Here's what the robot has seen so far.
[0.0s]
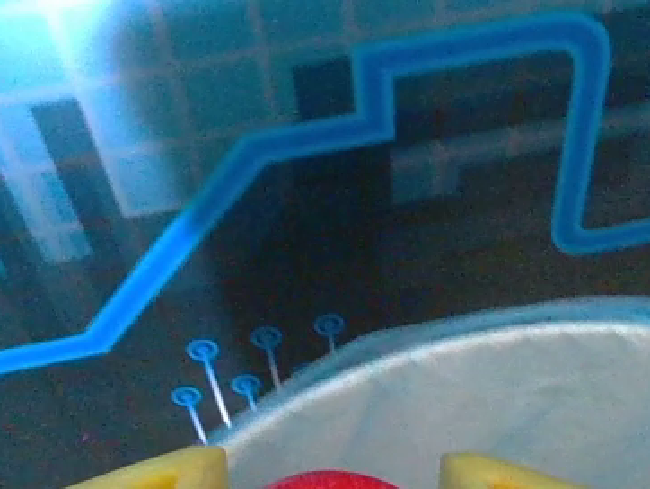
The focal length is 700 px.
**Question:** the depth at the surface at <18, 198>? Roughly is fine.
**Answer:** 31 centimeters.

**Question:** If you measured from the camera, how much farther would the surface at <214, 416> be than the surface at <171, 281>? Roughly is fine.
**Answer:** 8 centimeters.

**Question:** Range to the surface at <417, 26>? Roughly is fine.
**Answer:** 29 centimeters.

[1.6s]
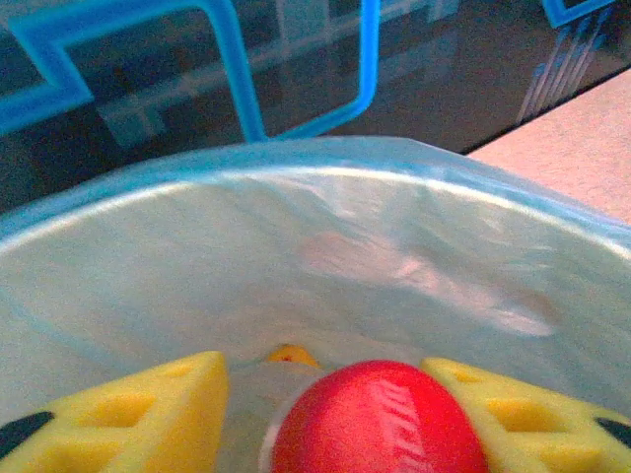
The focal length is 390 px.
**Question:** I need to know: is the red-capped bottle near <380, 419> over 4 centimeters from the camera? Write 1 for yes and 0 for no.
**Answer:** 1

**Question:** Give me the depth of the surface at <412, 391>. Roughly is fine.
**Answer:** 6 centimeters.

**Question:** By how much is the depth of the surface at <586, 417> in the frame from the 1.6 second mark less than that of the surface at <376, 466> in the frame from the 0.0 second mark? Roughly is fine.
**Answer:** 12 centimeters.

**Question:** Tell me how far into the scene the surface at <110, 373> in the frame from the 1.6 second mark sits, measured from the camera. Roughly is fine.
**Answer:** 14 centimeters.

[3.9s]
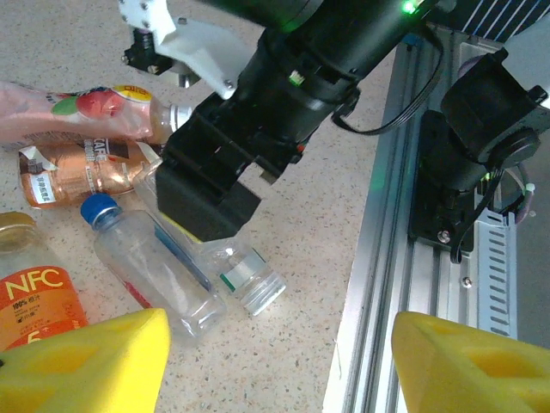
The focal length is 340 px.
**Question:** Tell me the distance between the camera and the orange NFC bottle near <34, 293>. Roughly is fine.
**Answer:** 24 centimeters.

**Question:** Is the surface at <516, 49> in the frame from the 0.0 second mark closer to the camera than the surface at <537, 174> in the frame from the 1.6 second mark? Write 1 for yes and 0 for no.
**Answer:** 1

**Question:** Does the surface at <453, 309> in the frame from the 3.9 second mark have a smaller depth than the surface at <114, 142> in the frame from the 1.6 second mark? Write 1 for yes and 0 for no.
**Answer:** 0

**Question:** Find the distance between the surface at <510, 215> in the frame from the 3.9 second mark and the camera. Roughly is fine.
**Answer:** 39 centimeters.

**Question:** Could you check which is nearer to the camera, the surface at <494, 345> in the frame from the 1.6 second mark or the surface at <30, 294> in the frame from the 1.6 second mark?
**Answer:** The surface at <30, 294> in the frame from the 1.6 second mark.

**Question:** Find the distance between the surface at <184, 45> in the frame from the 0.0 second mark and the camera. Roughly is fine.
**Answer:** 28 centimeters.

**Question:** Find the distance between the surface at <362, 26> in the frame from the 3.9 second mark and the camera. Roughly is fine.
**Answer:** 15 centimeters.

